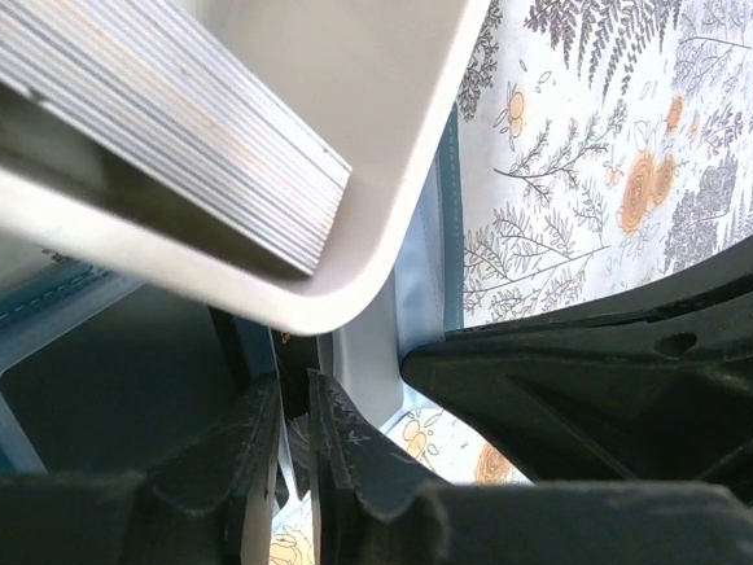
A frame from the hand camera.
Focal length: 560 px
**Question:** Which direction and how far sideways to align the fingertips with the white tray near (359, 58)?
**Answer:** Probably 11 millimeters to the right.

